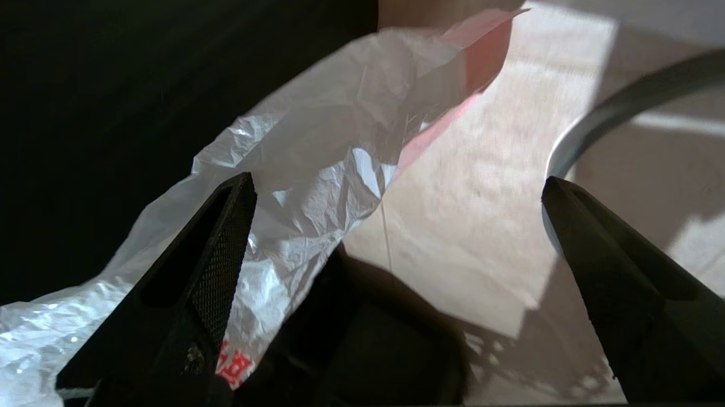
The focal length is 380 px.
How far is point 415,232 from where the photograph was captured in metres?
0.499

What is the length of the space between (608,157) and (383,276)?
0.424 m

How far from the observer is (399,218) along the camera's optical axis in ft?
1.614

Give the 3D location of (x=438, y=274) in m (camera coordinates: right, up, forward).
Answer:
(0.108, -0.103, 0.553)

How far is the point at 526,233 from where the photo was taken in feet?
1.315

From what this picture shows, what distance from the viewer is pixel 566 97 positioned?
0.272 m

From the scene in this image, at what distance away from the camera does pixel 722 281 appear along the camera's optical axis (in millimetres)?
301

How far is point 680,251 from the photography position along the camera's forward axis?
30.0cm

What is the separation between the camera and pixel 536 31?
0.250m

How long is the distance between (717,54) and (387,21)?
207 mm

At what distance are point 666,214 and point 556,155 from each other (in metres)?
0.089

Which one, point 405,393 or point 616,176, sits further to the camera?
point 405,393

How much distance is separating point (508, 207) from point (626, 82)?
169 millimetres

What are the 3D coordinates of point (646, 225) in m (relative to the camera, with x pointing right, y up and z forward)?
(0.223, -0.017, 0.299)

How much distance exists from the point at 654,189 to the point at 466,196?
164 millimetres

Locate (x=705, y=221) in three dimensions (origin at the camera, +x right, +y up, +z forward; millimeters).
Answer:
(245, -13, 270)

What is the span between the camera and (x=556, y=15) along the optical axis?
23.7 centimetres

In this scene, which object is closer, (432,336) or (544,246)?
(544,246)

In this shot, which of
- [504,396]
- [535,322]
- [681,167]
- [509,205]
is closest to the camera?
[681,167]

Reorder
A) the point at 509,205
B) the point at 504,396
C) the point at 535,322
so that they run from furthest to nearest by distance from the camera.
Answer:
the point at 504,396 → the point at 535,322 → the point at 509,205

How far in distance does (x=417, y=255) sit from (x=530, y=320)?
17.9 cm

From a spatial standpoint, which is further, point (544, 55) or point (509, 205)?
point (509, 205)

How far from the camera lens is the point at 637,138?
253mm
